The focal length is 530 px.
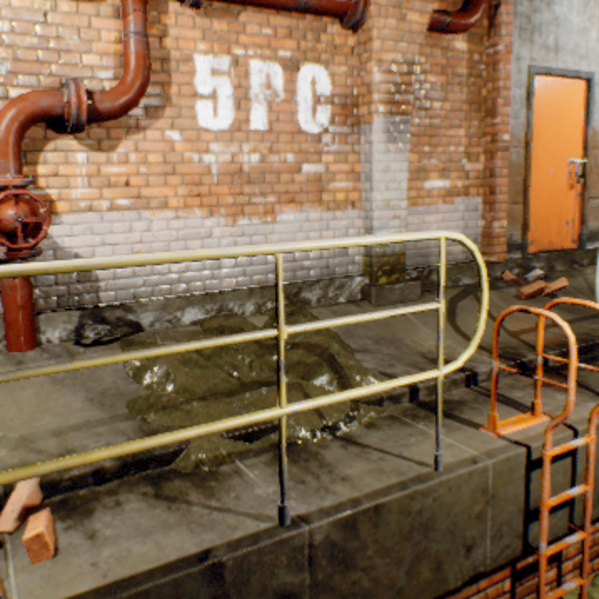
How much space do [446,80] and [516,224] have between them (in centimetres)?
194

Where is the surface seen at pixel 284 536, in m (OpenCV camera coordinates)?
(-0.09, 1.07, 2.52)

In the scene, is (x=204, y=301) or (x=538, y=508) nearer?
(x=538, y=508)

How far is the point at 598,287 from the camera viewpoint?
12.4ft

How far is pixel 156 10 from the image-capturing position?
3.98 metres

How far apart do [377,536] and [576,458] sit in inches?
64.7

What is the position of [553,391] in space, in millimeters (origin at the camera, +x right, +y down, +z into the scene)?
(1854, 666, 4375)

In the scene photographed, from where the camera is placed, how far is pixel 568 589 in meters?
3.68

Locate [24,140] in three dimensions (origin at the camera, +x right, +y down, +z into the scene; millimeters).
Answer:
(-2021, -1161, 3594)

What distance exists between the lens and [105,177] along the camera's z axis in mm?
3973

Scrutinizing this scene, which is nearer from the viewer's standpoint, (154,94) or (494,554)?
(494,554)

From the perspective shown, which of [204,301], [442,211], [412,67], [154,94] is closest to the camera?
[154,94]

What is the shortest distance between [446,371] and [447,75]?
13.1 feet

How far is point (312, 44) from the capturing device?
484 cm

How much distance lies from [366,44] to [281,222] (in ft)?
6.08

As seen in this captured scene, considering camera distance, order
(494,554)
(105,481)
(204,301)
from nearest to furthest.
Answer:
(105,481) < (494,554) < (204,301)

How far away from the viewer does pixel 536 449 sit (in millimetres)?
3510

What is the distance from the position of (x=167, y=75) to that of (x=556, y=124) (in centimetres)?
498

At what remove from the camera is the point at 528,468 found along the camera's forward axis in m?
3.49

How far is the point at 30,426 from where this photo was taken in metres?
3.15

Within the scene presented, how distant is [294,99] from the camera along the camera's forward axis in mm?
4820

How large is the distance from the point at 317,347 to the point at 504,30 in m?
4.32
